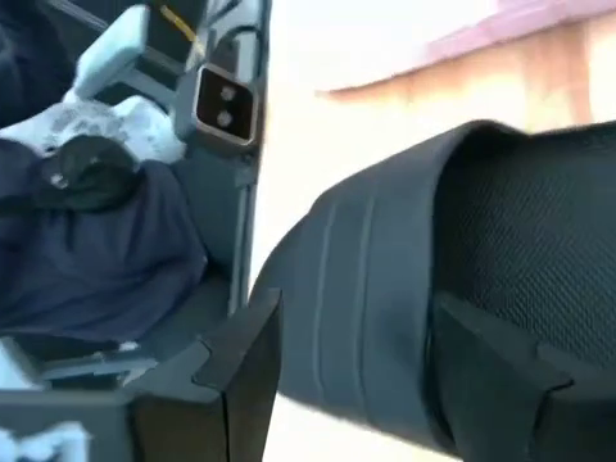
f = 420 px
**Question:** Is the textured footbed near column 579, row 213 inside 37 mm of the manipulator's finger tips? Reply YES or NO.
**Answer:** NO

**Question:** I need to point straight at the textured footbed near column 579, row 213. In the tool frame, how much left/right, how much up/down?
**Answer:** right: 65 mm, up: 20 mm

